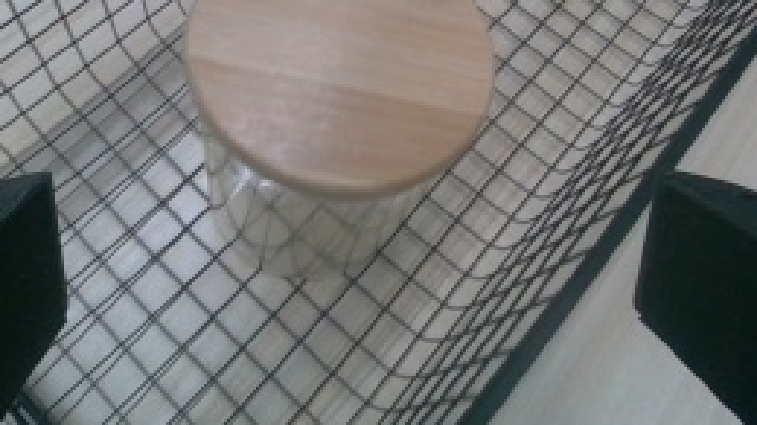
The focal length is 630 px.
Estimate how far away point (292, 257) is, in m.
0.178
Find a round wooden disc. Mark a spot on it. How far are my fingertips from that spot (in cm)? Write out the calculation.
Where the fingertips would meet: pixel (342, 196), depth: about 11.4 cm
Round wooden disc: pixel (342, 50), depth: about 13.5 cm
Forward = object depth - fingertip depth = 13.5 - 11.4 = 2.1 cm
Right of the fingertips: about 0.2 cm
Down from the fingertips: about -3.0 cm
Distance = sqrt(forward^2 + right^2 + down^2) = sqrt(2.1^2 + 0.2^2 + (-3.0)^2) = 3.7 cm
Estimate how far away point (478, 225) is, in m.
0.216
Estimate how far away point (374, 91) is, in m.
0.132
